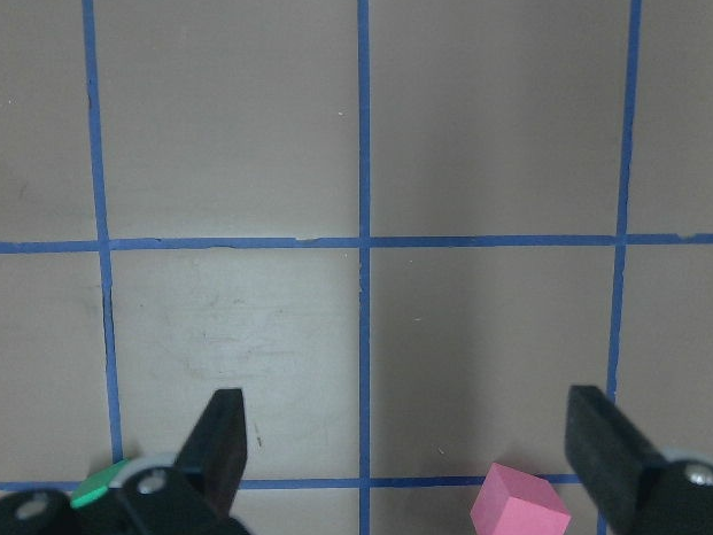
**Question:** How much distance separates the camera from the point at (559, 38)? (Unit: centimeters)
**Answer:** The distance from the camera to the point at (559, 38) is 47.1 centimeters.

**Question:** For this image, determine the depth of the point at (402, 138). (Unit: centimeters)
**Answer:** Relative to the camera, the point at (402, 138) sits at a depth of 48.2 centimeters.

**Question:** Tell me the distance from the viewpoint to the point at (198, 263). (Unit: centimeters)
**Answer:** The distance from the camera to the point at (198, 263) is 49.6 centimeters.

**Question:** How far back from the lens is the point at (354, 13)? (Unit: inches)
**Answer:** Looking through the camera, the point at (354, 13) is about 18.4 inches away.

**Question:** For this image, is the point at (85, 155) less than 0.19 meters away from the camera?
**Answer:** Nope.

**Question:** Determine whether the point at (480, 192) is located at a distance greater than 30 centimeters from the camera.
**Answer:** Yep.

